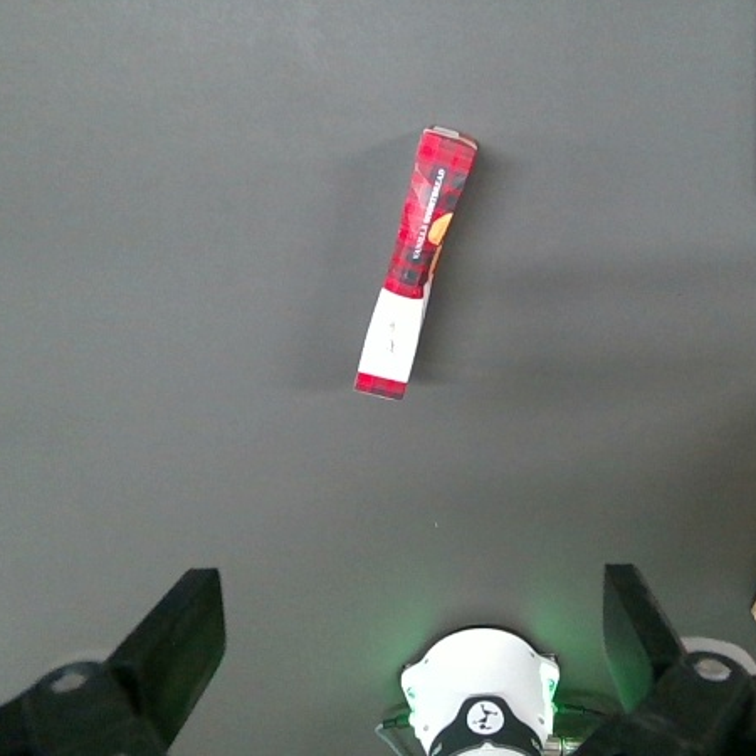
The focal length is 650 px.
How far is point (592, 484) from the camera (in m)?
0.69
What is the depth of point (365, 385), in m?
0.57
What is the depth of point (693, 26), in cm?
53.1
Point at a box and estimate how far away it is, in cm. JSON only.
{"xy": [415, 267], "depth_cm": 52.9}
